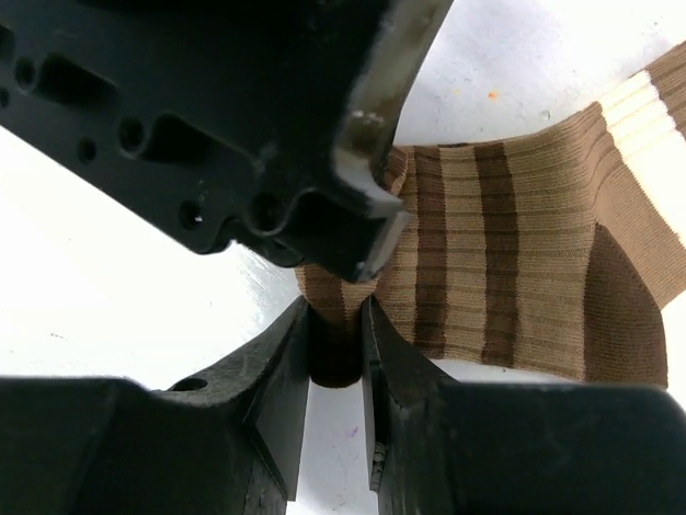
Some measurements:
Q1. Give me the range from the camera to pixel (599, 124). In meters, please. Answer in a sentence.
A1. Relative to the camera, pixel (599, 124) sits at a depth of 0.150 meters.

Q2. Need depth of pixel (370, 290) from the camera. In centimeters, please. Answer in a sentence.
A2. The distance between the lens and pixel (370, 290) is 13.7 centimeters.

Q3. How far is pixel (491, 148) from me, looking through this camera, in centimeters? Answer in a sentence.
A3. From where the picture was taken, pixel (491, 148) is about 15.1 centimeters away.

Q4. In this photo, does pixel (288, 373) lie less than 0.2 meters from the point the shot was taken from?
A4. Yes

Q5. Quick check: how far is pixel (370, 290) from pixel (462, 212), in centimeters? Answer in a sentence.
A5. The direct distance between pixel (370, 290) and pixel (462, 212) works out to 4.5 centimeters.

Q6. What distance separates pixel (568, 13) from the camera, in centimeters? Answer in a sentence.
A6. Seen from the camera, pixel (568, 13) lies at a depth of 16.0 centimeters.

